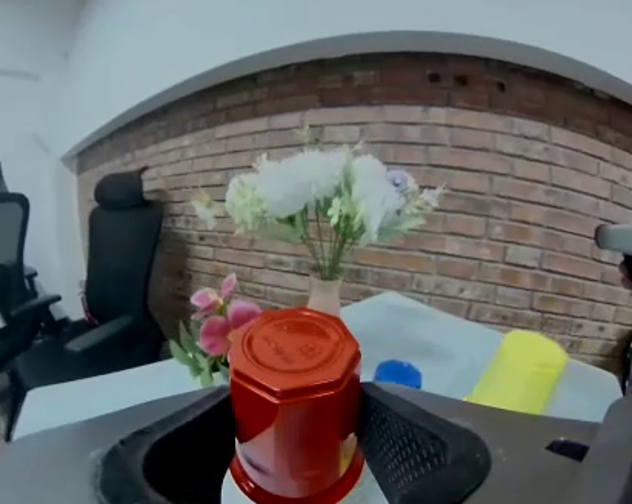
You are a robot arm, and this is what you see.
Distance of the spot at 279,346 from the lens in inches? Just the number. 3.0
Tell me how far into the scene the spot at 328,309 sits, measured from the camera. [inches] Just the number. 13.2
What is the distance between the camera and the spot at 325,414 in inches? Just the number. 2.5
